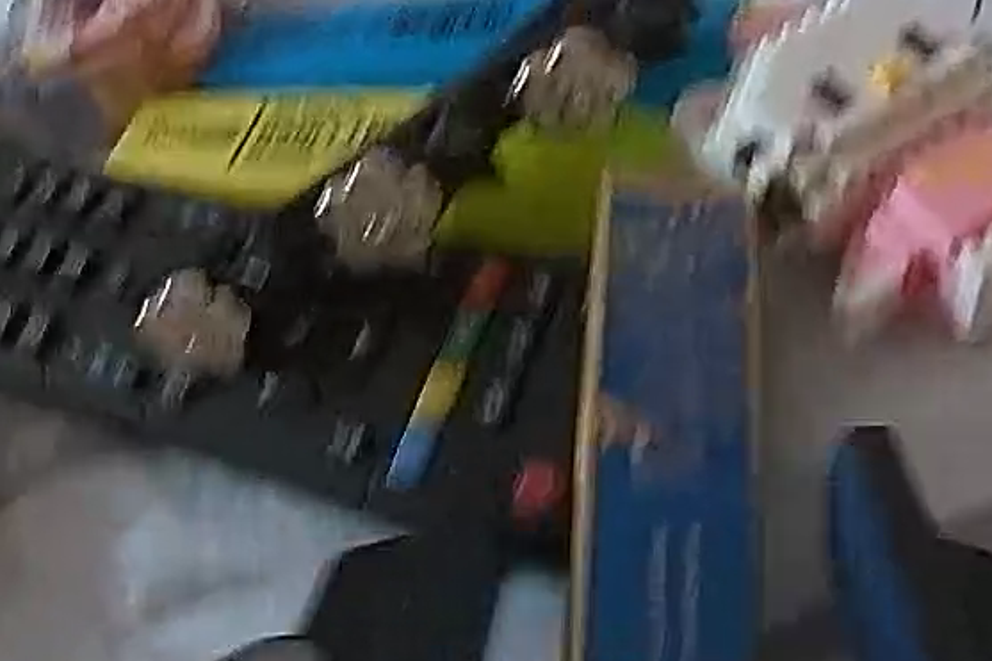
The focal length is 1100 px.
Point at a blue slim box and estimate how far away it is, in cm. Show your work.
Location: (668, 497)
Edges: (578, 494), (760, 501)
Size in the image = √((760 − 578)² + (501 − 494)²) = 182 px
Physical size ≈ 1.8 cm
Depth = focal length × physical size ÷ size in the image = 1100 × 1.8 ÷ 182 = 10.9 cm
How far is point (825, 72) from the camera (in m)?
0.141
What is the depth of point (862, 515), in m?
0.100
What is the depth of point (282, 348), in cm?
14.2
